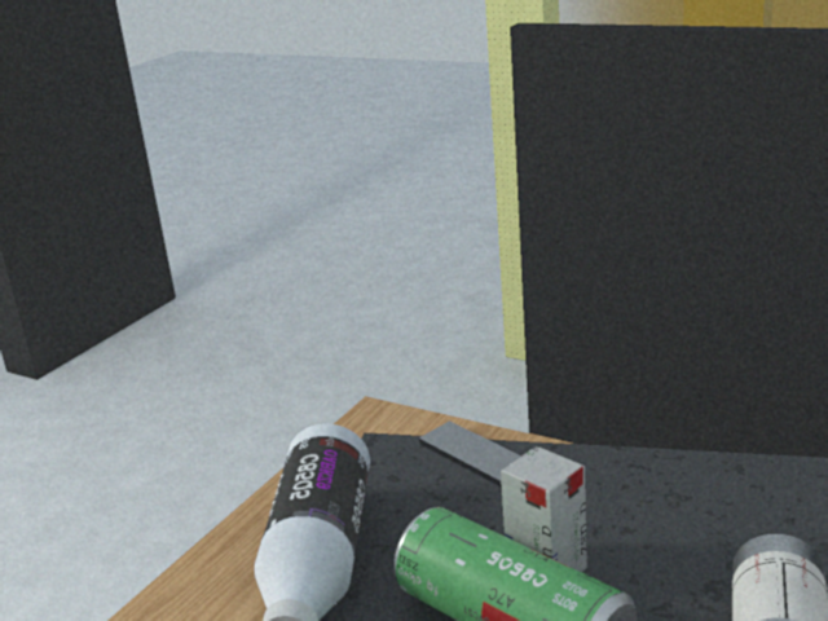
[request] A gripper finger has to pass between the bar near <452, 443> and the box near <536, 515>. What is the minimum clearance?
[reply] 53 mm
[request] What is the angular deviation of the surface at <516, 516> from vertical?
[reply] 0 deg
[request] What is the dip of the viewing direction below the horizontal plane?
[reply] 25 deg
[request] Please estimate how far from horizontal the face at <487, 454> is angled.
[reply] 0 deg
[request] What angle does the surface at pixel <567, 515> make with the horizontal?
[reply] 90 deg
